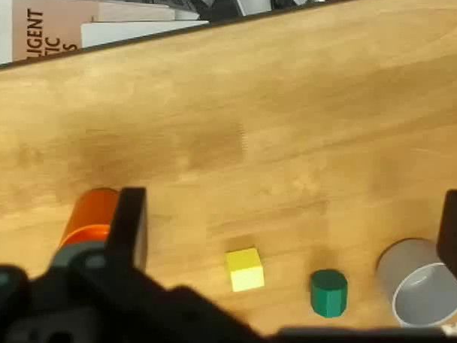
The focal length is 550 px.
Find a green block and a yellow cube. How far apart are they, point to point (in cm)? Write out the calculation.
Green block: pixel (329, 283), depth: about 60.9 cm
Yellow cube: pixel (243, 260), depth: about 59.0 cm
Offset across the image: about 10.1 cm
Depth offset = 60.9 - 59.0 = 1.9 cm
Distance = sqrt(offset across the image^2 + depth offset^2) = sqrt(10.1^2 + 1.9^2) = 10.3 cm
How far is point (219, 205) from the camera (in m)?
0.576
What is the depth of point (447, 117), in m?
0.565
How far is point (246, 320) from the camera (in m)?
0.648
